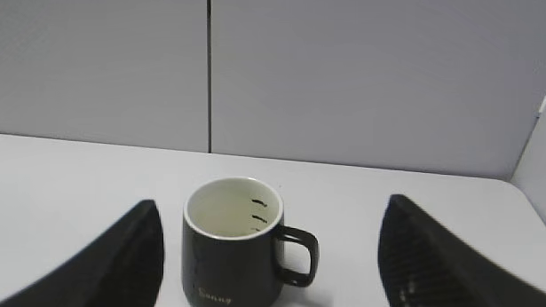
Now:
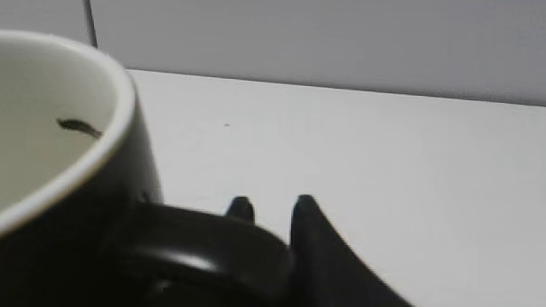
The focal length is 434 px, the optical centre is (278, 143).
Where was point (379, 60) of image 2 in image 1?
[350, 153]
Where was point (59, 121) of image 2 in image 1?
[251, 199]
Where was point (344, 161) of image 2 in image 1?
[333, 205]
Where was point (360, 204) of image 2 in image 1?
[340, 223]
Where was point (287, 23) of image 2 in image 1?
[305, 137]
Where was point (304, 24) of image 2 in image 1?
[314, 137]
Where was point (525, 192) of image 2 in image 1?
hidden
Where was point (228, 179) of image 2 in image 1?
[287, 214]
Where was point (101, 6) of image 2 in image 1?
[215, 130]
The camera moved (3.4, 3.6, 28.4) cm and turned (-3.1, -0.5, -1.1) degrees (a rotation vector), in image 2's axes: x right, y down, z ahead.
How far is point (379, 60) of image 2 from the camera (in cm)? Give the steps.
In image 1: (350, 153)
Lens distortion: small
With the camera's turn undone = (350, 153) rotated by (3.1, 0.5, 1.1) degrees = (354, 131)
Shift in y = 131 − 60 = 71 px
Pixels from centre = 131 − 143 = -12 px
Depth = (focal length × move down − pixels from centre × move ahead) / shift = (434 × 3.6 − (-12) × 28.4) / 71 = (1562.4 − (-340.8)) / 71 = 1903.2 / 71 = 26.8 cm
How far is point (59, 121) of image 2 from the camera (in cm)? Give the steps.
In image 1: (251, 199)
Lens distortion: small
With the camera's turn undone = (251, 199) rotated by (3.1, 0.5, 1.1) degrees = (254, 175)
Shift in x = 254 − 59 = 195 px
Pixels from centre = 254 − 278 = -24 px
Depth = (focal length × move right − pixels from centre × move ahead) / shift = (434 × 3.4 − (-24) × 28.4) / 195 = (1475.6 − (-681.6)) / 195 = 2157.2 / 195 = 11.1 cm
